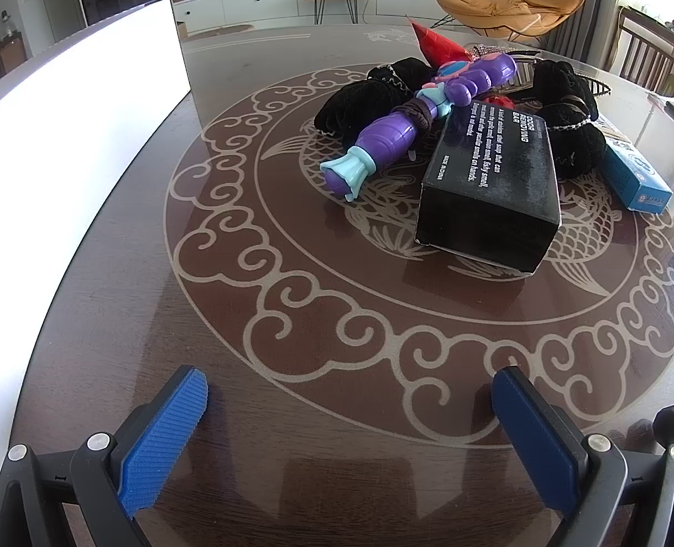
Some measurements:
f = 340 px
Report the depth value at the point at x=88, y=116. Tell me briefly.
The point at x=88, y=116 has a depth from the camera of 150 millimetres.
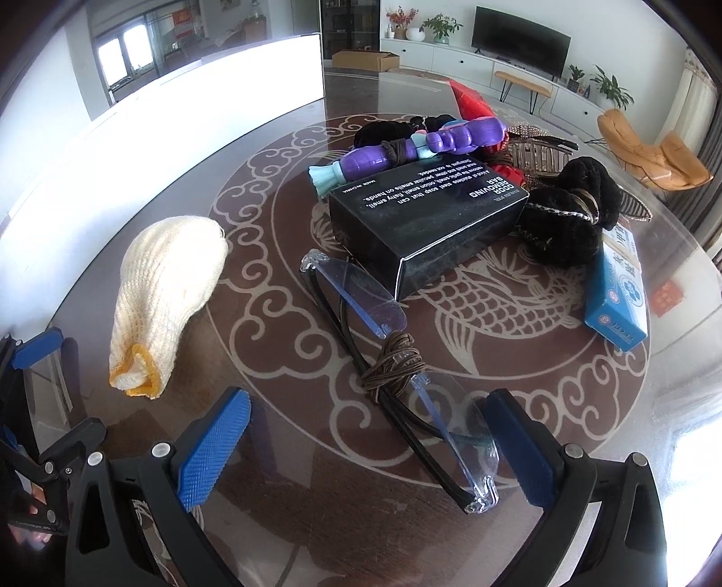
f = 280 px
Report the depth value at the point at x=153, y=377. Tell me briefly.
The point at x=153, y=377 has a depth from the camera of 87 millimetres.
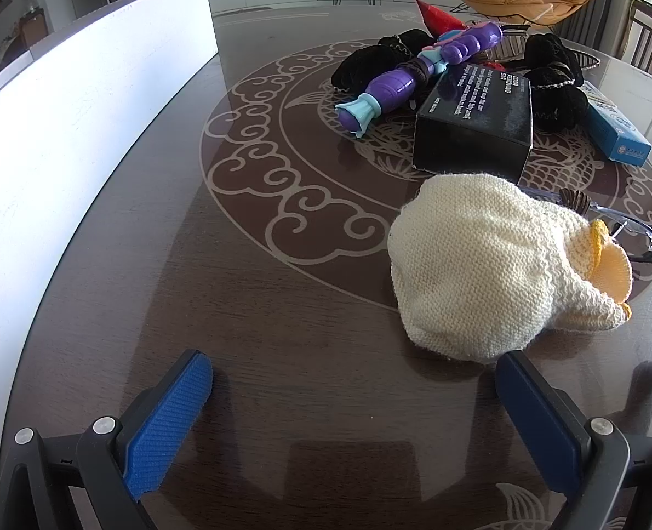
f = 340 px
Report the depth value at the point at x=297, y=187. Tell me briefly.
The point at x=297, y=187 has a depth from the camera of 162 millimetres.
